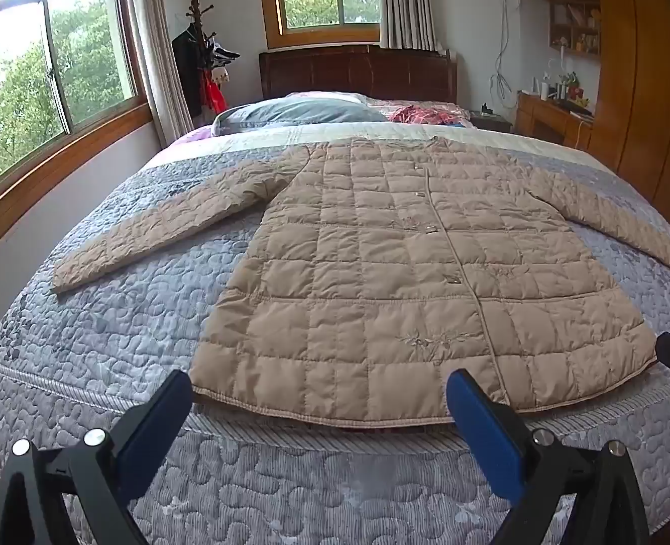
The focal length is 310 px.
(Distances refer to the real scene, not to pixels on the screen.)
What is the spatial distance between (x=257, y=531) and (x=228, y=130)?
1.25m

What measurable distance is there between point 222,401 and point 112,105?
221.0cm

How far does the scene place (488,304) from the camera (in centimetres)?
25.7

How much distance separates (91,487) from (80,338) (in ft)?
1.14

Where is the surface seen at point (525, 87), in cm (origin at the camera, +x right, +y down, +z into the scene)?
(197.7, -192.8, 231.1)

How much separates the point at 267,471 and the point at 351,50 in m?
2.99

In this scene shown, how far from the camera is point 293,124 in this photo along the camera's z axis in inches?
41.39

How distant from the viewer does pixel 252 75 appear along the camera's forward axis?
2439mm

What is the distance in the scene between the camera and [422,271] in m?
0.29

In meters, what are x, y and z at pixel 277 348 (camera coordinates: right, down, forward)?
(-0.045, 0.060, 0.239)

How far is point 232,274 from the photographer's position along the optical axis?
30.4 centimetres

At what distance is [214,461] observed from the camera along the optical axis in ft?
0.61

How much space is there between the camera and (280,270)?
0.31 metres

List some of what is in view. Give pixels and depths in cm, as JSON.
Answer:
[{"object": "bed", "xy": [118, 321], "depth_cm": 29.3}, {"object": "quilted coat", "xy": [399, 280], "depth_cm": 28.7}]

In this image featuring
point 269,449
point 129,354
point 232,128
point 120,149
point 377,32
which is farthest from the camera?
point 377,32

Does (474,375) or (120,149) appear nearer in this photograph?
(474,375)

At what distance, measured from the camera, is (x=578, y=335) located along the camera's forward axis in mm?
221

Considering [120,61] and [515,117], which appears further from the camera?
[515,117]
